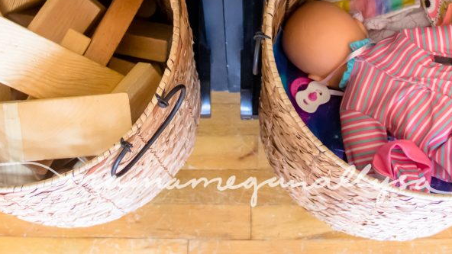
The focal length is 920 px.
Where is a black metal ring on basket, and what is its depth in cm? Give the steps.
Pixel: (155, 136)
Opposite edges: (114, 176), (185, 87)
Size in pixels = √((185 - 114)² + (176 - 87)²) = 114 px
Real size ≈ 11.5 cm
Depth = focal length × real size / size in pixels = 920 × 11.5 / 114 = 92.8 cm
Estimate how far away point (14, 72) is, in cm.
101.8
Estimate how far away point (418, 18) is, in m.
1.164
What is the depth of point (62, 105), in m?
0.997
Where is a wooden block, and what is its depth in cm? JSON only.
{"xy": [29, 129], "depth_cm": 100.7}
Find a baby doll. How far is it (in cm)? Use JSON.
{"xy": [423, 97], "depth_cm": 104.8}
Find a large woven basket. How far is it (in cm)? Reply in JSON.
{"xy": [51, 197], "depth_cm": 94.5}
